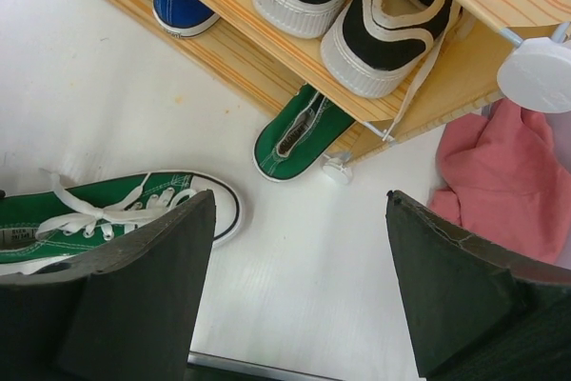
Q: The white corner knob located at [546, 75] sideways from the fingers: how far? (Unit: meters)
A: 0.101 meters right.
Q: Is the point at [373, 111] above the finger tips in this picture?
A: Yes.
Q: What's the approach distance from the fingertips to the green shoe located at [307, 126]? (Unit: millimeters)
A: The green shoe located at [307, 126]: 193 millimeters.
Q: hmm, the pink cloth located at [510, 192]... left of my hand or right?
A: Right!
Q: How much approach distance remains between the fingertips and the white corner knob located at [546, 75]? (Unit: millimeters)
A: Around 38 millimeters forward.
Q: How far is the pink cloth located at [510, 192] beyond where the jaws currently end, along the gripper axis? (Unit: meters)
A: The pink cloth located at [510, 192] is 0.172 meters ahead.
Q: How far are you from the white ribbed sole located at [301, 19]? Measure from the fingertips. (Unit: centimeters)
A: About 17.3 centimeters.
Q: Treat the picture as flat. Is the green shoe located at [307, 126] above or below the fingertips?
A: The green shoe located at [307, 126] appears above the fingertips in the picture.
